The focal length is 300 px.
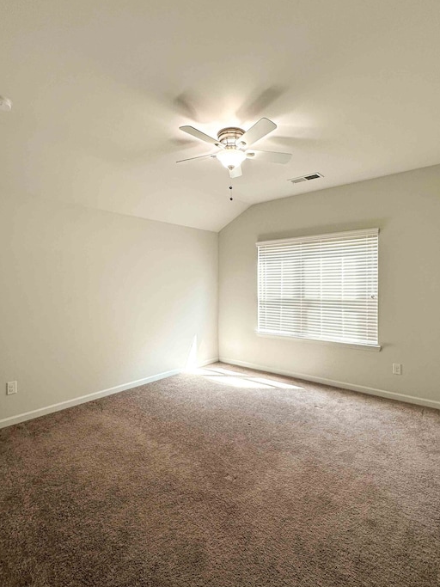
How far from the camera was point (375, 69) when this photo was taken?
178 cm

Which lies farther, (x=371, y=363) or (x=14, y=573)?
(x=371, y=363)

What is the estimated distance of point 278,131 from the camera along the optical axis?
2536 mm

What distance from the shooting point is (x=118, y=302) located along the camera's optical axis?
13.2ft

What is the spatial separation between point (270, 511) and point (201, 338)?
342cm

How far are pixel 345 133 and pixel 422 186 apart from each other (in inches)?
57.4

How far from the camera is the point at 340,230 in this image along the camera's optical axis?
13.1ft

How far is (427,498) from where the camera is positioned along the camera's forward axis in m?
1.98

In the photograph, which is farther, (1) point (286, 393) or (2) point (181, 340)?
(2) point (181, 340)

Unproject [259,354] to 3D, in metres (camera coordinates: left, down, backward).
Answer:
(-0.66, 0.99, -4.94)

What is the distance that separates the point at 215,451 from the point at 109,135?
2.82 m

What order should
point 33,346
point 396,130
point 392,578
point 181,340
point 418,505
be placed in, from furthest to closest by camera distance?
point 181,340 → point 33,346 → point 396,130 → point 418,505 → point 392,578

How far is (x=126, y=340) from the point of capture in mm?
4132

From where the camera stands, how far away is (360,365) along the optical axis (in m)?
3.88

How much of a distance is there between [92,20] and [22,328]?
283 centimetres

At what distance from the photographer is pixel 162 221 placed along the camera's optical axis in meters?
4.50

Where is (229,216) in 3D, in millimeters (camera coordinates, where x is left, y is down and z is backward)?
(-171, -1307, -5034)

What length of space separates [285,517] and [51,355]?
286cm

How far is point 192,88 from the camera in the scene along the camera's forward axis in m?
1.94

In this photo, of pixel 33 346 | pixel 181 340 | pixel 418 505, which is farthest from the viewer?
pixel 181 340

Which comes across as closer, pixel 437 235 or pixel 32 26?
pixel 32 26

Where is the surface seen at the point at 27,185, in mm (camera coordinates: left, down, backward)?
(1972, -1112, -3099)

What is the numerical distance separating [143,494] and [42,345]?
208 centimetres
